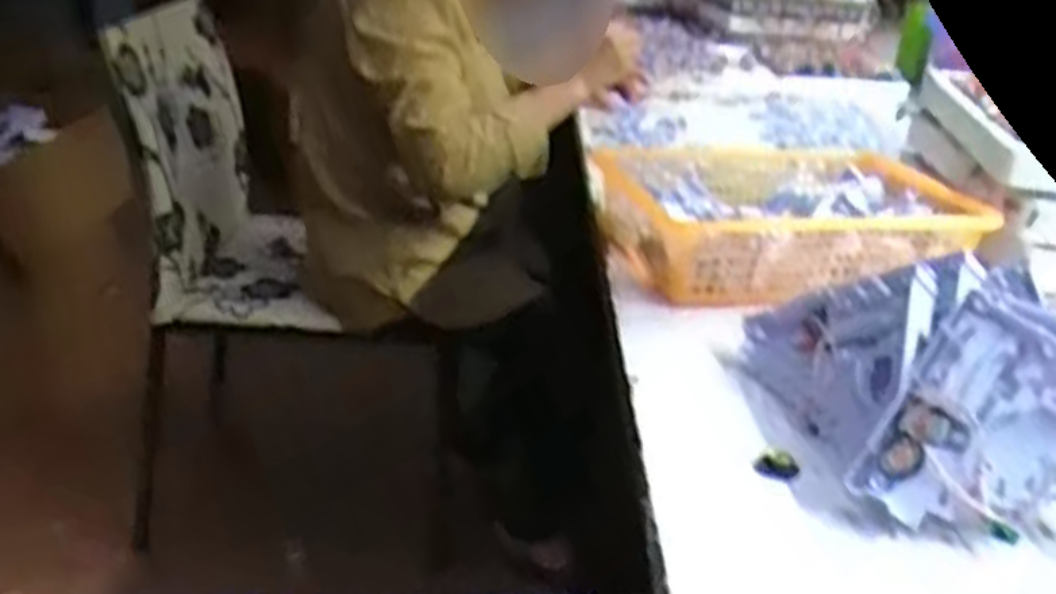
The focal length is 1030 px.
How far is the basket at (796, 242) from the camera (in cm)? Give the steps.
Opposite edges: (601, 227), (1003, 227)
Actual span ≈ 37.6 cm
Span in pixels = 1003 − 601 = 402 px
Depth = focal length × actual span / span in pixels = 1030 × 37.6 / 402 = 96.3 cm
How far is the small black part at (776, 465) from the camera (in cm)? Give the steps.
Opposite edges: (758, 456), (798, 474)
Actual span ≈ 2.7 cm
Span in pixels = √((798 − 758)² + (474 − 456)²) = 44 px
Depth = focal length × actual span / span in pixels = 1030 × 2.7 / 44 = 63.2 cm
